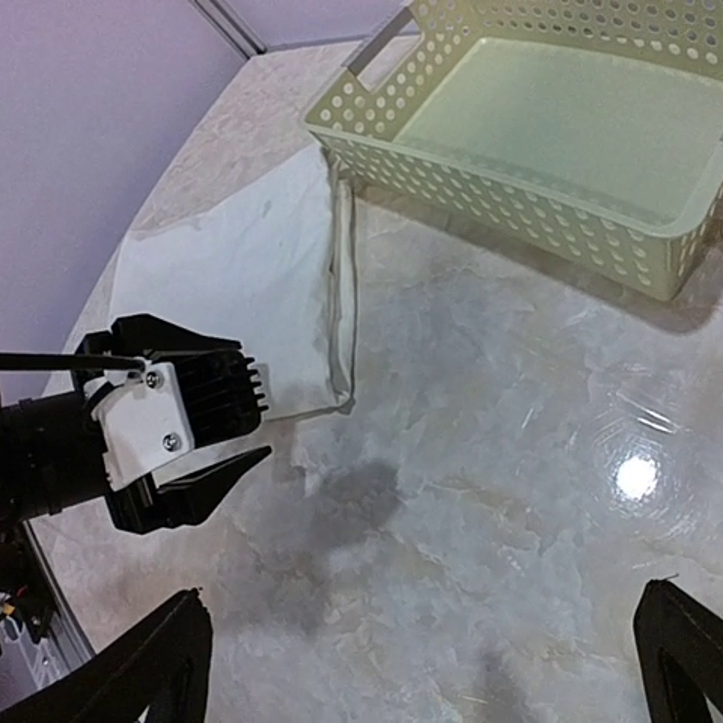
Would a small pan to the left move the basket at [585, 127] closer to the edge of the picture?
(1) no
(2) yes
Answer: 2
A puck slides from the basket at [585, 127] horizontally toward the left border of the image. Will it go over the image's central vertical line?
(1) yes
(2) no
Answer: 1
